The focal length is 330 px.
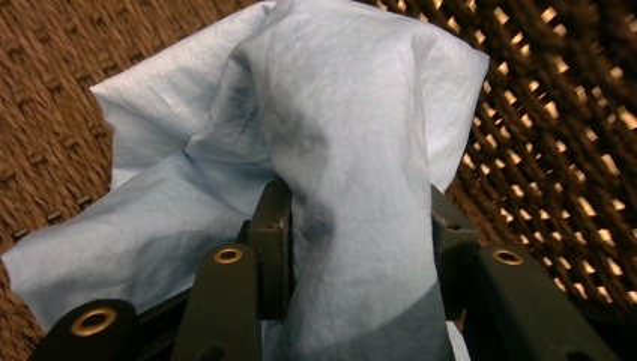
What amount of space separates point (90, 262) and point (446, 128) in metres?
0.12

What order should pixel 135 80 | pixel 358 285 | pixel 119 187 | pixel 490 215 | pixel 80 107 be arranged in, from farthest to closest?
pixel 490 215
pixel 80 107
pixel 119 187
pixel 135 80
pixel 358 285

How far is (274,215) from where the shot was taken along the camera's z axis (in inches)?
3.14

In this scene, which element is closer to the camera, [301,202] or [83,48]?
[301,202]

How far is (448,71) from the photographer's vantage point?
0.318 feet

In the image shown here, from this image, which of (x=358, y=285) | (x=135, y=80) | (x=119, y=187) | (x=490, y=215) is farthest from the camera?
(x=490, y=215)

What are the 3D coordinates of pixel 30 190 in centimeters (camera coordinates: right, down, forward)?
(-12.2, 0.4, 13.7)

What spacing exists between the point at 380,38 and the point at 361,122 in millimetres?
24

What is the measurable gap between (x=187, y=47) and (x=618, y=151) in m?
0.15

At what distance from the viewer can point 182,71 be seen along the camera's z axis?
0.10 metres

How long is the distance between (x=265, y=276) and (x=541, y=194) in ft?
0.44

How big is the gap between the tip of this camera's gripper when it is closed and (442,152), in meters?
0.04

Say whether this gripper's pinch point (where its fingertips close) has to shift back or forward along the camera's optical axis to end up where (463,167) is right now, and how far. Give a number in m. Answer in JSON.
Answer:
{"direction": "forward", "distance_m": 0.063}

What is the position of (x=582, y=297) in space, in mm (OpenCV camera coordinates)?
(128, 56, 157)

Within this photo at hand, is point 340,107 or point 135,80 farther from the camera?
point 135,80

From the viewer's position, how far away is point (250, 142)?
0.11 meters

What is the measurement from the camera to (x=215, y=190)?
12.1 cm

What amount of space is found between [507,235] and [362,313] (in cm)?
14.2

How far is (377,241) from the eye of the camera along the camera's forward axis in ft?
0.23

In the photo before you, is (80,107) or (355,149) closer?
(355,149)

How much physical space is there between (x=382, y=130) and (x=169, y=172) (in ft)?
0.27

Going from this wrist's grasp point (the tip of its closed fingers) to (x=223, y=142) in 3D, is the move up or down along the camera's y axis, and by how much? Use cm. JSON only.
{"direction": "up", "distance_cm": 2.0}

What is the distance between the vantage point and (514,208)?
0.16 metres

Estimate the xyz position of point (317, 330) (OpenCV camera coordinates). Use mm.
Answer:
(0, 32, 69)

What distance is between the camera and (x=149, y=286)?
0.327 feet

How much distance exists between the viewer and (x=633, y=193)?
0.371 ft

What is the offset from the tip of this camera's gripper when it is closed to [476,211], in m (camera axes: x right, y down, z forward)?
(0.077, 0.009, 0.065)
